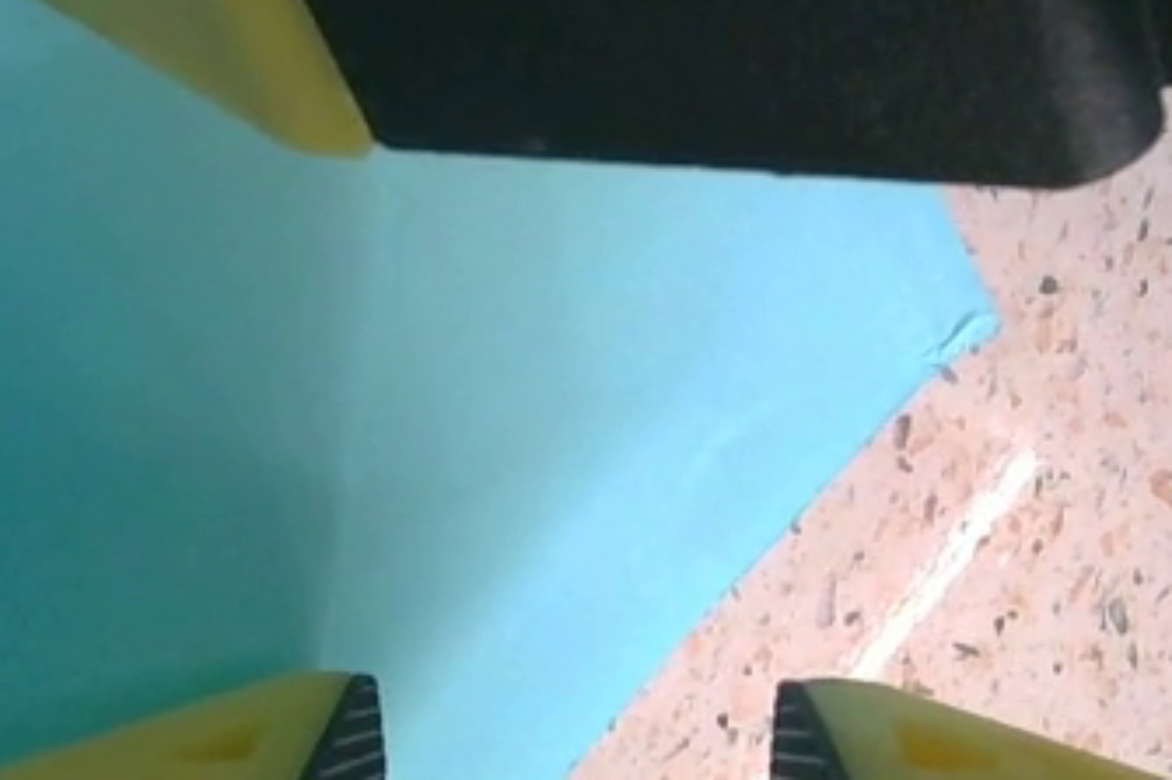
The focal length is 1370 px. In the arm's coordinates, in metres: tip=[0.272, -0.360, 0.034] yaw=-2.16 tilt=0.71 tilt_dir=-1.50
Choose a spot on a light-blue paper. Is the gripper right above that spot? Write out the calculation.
Light-blue paper: pixel (82, 407)
Where the gripper would land: (423, 639)
Offset right in the picture ~ -0.027 m
Offset up in the picture ~ 0.022 m
Picture right, in the arm's axes = (cos(yaw), sin(yaw)) = (cos(-2.16), sin(-2.16)) = (-0.556, -0.831)
Picture up, in the arm's axes = (-sin(yaw), cos(yaw)) = (0.831, -0.556)
Move = offset right * picture right + offset up * picture up = -0.027 * (-0.556, -0.831) + 0.022 * (0.831, -0.556) = (0.033, 0.010) m
New position = tip + move = (0.272, -0.360) + (0.033, 0.010) = (0.305, -0.350) m
Length of the move = sqrt(0.033**2 + 0.010**2) = 0.034 m
Lined up (within 0.02 m)? 0.034 >= 0.02, so no
